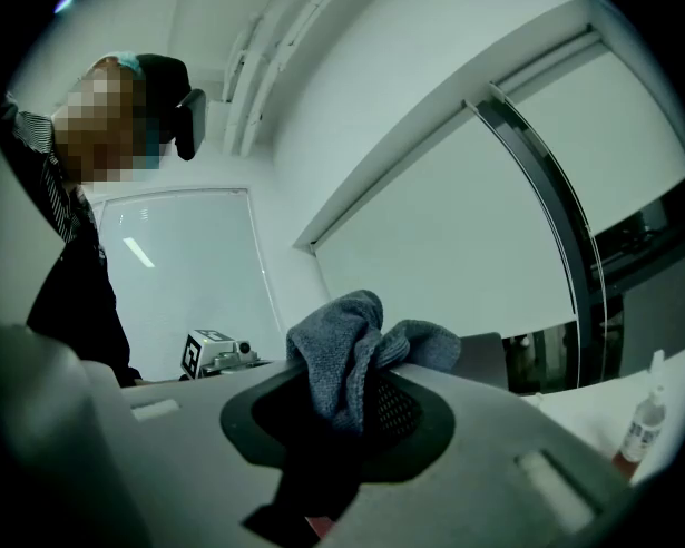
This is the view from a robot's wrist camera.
Question: Given the surface at (449, 305) and the surface at (387, 185), return the one closer to the camera.
Answer: The surface at (449, 305) is nearer the lens.

Question: Measure the straight-line distance from the surface at (387, 185) to the surface at (449, 305). In cm, please.
Answer: That's roughly 58.1 centimetres.

Question: Is the surface at (258, 244) in front of the surface at (414, 283), as seen from the camera? (yes/no)
Answer: No.

Question: From the surface at (258, 244), how far is the surface at (250, 305)? In cm, please.
Answer: Best guess: 41.2 centimetres.

Question: Along the viewing direction, how far away is the surface at (245, 164)? In cm, please.
Answer: Approximately 117.3 centimetres.

Question: What is the depth value of the surface at (250, 305)? In cm, please.
Answer: It's about 94.1 centimetres away.

Question: Work out how far the surface at (245, 164) is from the surface at (251, 267). In cm, please.
Answer: It's about 93.8 centimetres.

Question: The surface at (251, 267) — depth? In cm, please.
Answer: 101.4 centimetres or so.

